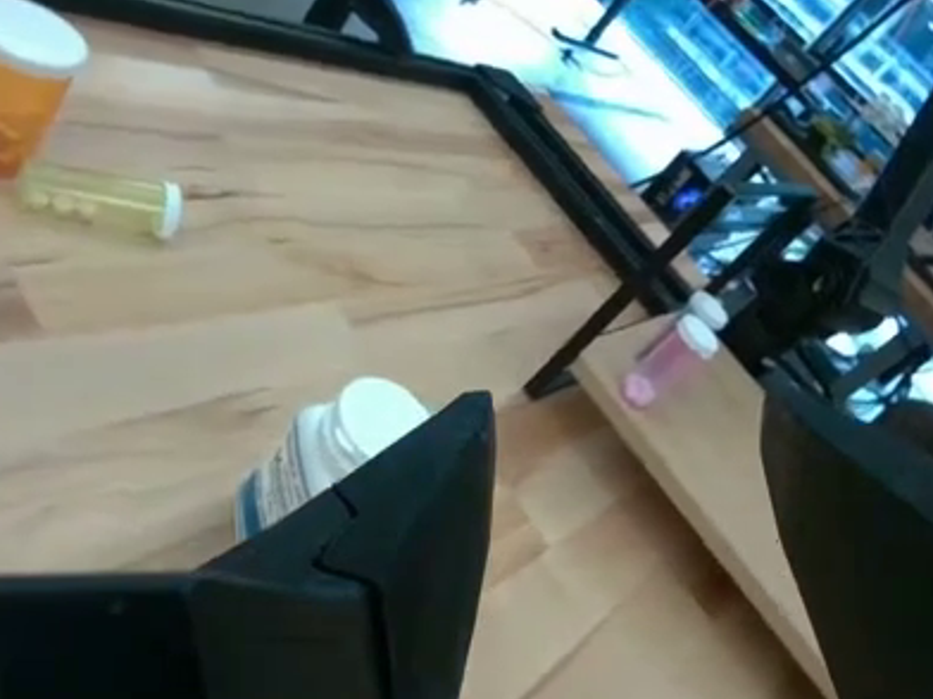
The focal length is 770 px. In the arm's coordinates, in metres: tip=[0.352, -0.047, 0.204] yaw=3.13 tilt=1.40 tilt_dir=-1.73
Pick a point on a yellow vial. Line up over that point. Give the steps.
Yellow vial: pixel (91, 198)
Spot straight below the gripper: below the picture
Error right in the picture ~ -0.117 m
Error up in the picture ~ 0.230 m
Picture right, in the arm's axes = (cos(yaw), sin(yaw)) = (cos(3.13), sin(3.13)) = (-1.000, 0.012)
Picture up, in the arm's axes = (-sin(yaw), cos(yaw)) = (-0.012, -1.000)
Move = error right * picture right + error up * picture up = -0.117 * (-1.000, 0.012) + 0.230 * (-0.012, -1.000) = (0.114, -0.231) m
Target = tip + move = (0.352, -0.047) + (0.114, -0.231) = (0.466, -0.278) m
Length of the move = sqrt(0.114**2 + (-0.231)**2) = 0.258 m
Already lined up (within 0.02 m)? 0.258 >= 0.02, so no
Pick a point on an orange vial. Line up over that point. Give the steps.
Orange vial: pixel (17, 53)
Spot straight below the gripper: below the picture
Error right in the picture ~ -0.162 m
Error up in the picture ~ 0.217 m
Picture right, in the arm's axes = (cos(yaw), sin(yaw)) = (cos(3.13), sin(3.13)) = (-1.000, 0.012)
Picture up, in the arm's axes = (-sin(yaw), cos(yaw)) = (-0.012, -1.000)
Move = error right * picture right + error up * picture up = -0.162 * (-1.000, 0.012) + 0.217 * (-0.012, -1.000) = (0.159, -0.219) m
Target = tip + move = (0.352, -0.047) + (0.159, -0.219) = (0.511, -0.266) m
Length of the move = sqrt(0.159**2 + (-0.219)**2) = 0.271 m
Already lined up (within 0.02 m)? 0.271 >= 0.02, so no
